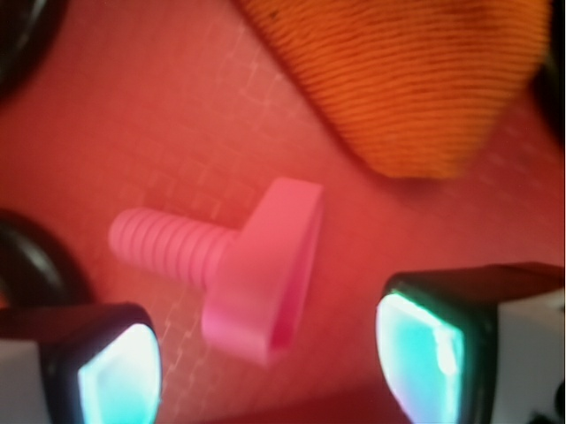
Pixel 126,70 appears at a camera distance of 9 cm.
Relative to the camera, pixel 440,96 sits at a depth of 6 cm.
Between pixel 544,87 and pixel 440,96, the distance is 5 cm.
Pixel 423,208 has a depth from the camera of 9 cm.
